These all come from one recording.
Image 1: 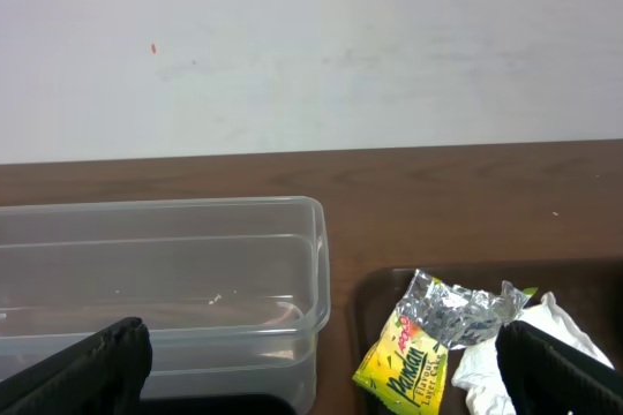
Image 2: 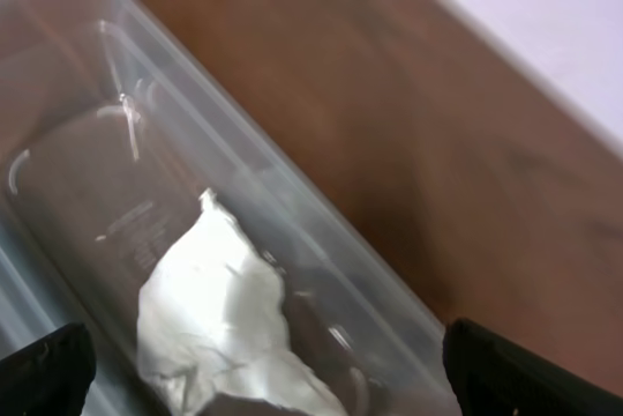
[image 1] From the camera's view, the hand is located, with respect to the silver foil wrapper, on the left.
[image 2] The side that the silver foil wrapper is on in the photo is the left.
